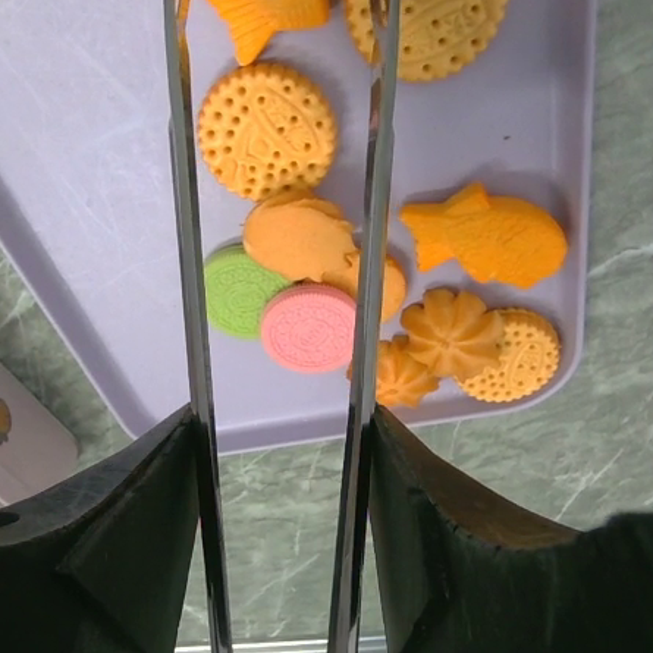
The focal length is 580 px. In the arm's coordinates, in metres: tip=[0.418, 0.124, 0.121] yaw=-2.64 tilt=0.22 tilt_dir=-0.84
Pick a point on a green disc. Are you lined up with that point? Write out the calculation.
Green disc: pixel (239, 285)
Going straight down, the gripper lands at: (302, 258)
Gap right in the image ≈ -0.026 m
Gap up in the image ≈ -0.020 m
Image right, in the arm's axes = (cos(yaw), sin(yaw)) = (cos(-2.64), sin(-2.64)) = (-0.877, -0.481)
Image up, in the arm's axes = (-sin(yaw), cos(yaw)) = (0.481, -0.877)
Move = gap right * image right + gap up * image up = -0.026 * (-0.877, -0.481) + (-0.020) * (0.481, -0.877) = (0.013, 0.030) m
New position = tip + move = (0.418, 0.124) + (0.013, 0.030) = (0.431, 0.154) m
Length of the move = sqrt(0.013^2 + 0.030^2) = 0.033 m
Lined up (within 0.02 m)? 0.033 >= 0.02, so no
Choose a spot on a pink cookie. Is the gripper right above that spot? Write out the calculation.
Pink cookie: pixel (308, 322)
Going straight down, the gripper lands at: (302, 258)
Gap right in the image ≈ 0.002 m
Gap up in the image ≈ -0.033 m
Image right, in the arm's axes = (cos(yaw), sin(yaw)) = (cos(-2.64), sin(-2.64)) = (-0.877, -0.481)
Image up, in the arm's axes = (-sin(yaw), cos(yaw)) = (0.481, -0.877)
Move = gap right * image right + gap up * image up = 0.002 * (-0.877, -0.481) + (-0.033) * (0.481, -0.877) = (-0.018, 0.028) m
New position = tip + move = (0.418, 0.124) + (-0.018, 0.028) = (0.400, 0.152) m
Length of the move = sqrt((-0.018)^2 + 0.028^2) = 0.033 m
Lined up (within 0.02 m)? 0.033 >= 0.02, so no
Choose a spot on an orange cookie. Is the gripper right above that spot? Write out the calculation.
Orange cookie: pixel (266, 119)
Going straight down, the gripper lands at: (302, 258)
Gap right in the image ≈ -0.013 m
Gap up in the image ≈ 0.048 m
Image right, in the arm's axes = (cos(yaw), sin(yaw)) = (cos(-2.64), sin(-2.64)) = (-0.877, -0.481)
Image up, in the arm's axes = (-sin(yaw), cos(yaw)) = (0.481, -0.877)
Move = gap right * image right + gap up * image up = -0.013 * (-0.877, -0.481) + 0.048 * (0.481, -0.877) = (0.034, -0.036) m
New position = tip + move = (0.418, 0.124) + (0.034, -0.036) = (0.452, 0.088) m
Length of the move = sqrt(0.034^2 + (-0.036)^2) = 0.050 m
Lined up (within 0.02 m)? 0.050 >= 0.02, so no
